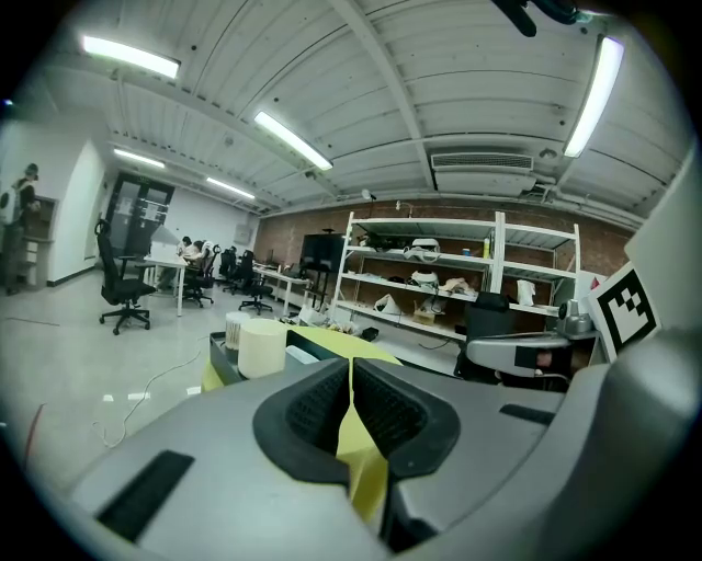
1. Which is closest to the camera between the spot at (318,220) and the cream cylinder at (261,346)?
cream cylinder at (261,346)
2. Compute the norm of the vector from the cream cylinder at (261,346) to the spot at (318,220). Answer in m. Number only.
4.21
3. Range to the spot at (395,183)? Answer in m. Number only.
3.06
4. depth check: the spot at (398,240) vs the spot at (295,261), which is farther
spot at (295,261)
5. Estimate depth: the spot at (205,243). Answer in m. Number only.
3.06
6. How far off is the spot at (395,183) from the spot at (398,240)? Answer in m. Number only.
1.63
